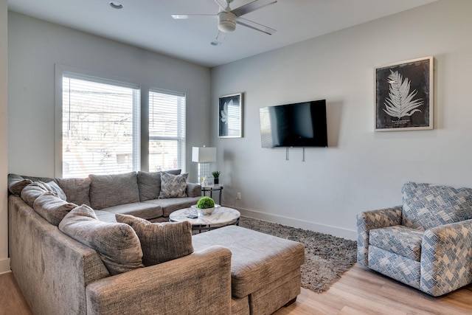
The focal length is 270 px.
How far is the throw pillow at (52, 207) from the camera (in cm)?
185.3
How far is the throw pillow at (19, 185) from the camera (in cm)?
266.2
